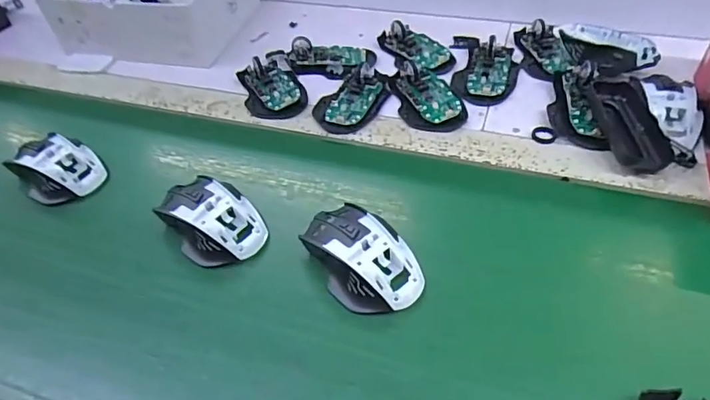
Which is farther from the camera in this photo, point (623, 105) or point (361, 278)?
point (623, 105)

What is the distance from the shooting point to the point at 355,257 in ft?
1.276

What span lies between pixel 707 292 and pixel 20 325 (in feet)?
1.981

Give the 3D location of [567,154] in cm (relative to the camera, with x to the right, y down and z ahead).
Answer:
(21.5, -4.6, 49.2)

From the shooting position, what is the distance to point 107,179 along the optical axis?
1.708ft

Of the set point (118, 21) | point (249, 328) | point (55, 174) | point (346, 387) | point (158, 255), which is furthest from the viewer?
point (118, 21)

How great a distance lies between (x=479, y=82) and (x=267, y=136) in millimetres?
258

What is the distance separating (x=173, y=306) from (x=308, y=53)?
1.196ft

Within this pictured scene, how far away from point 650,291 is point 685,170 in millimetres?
130

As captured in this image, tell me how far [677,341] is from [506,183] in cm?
20.0

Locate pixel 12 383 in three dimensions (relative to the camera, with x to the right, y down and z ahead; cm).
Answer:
(-26.3, 14.0, 37.2)

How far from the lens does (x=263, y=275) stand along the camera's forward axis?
42.8cm

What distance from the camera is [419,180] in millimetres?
487

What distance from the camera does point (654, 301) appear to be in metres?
0.428

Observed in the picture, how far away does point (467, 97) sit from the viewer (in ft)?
1.853

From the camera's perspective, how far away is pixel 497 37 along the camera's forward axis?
0.650 m

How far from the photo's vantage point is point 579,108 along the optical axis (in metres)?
0.516

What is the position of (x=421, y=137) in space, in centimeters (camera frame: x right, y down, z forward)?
(7.2, -6.9, 52.9)

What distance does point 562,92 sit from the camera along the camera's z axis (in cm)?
54.0

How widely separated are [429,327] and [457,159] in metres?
0.193

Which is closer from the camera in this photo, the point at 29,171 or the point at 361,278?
the point at 361,278

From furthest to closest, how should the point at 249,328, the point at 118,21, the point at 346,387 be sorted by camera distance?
the point at 118,21 > the point at 249,328 > the point at 346,387

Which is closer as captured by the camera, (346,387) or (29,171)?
(346,387)
